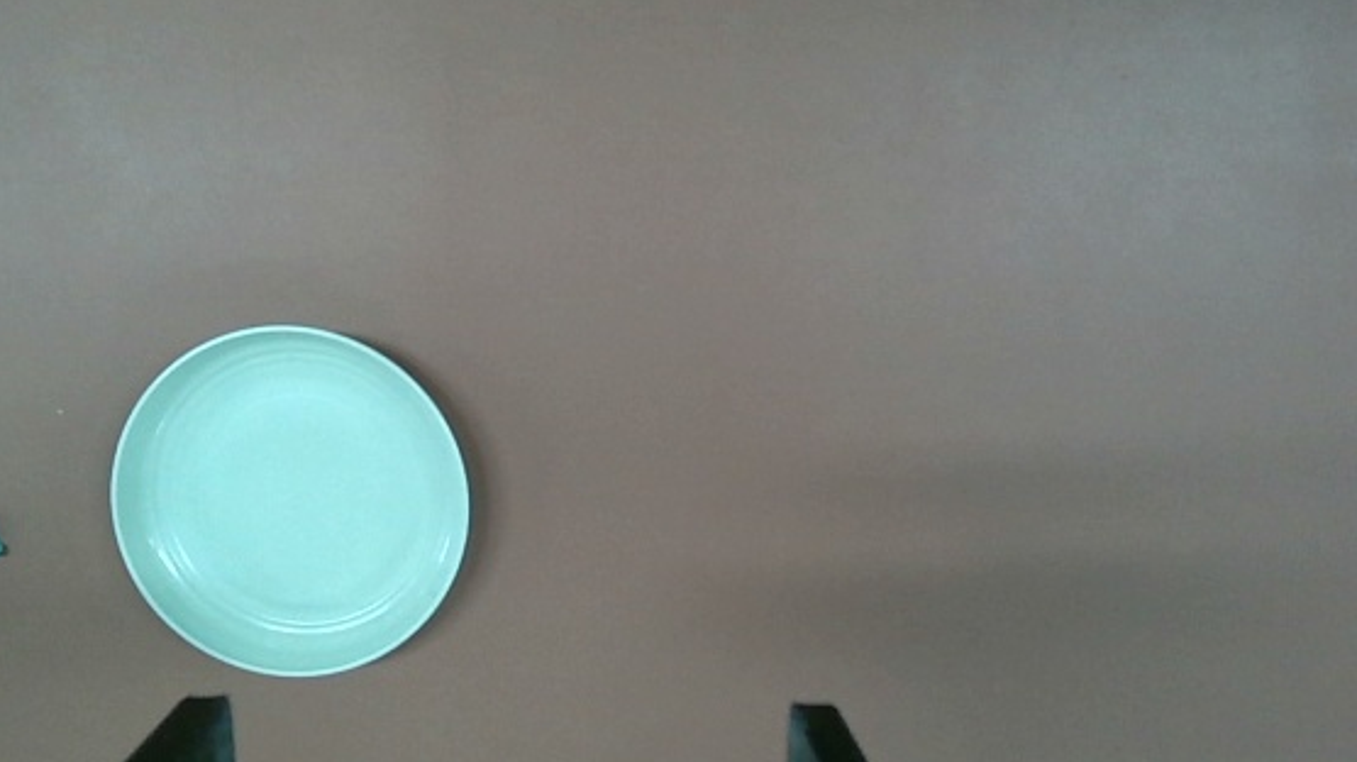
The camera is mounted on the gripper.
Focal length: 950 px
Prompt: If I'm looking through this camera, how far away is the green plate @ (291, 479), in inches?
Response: 21.3 in or so.

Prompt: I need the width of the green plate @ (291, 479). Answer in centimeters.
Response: 19.9 cm wide.

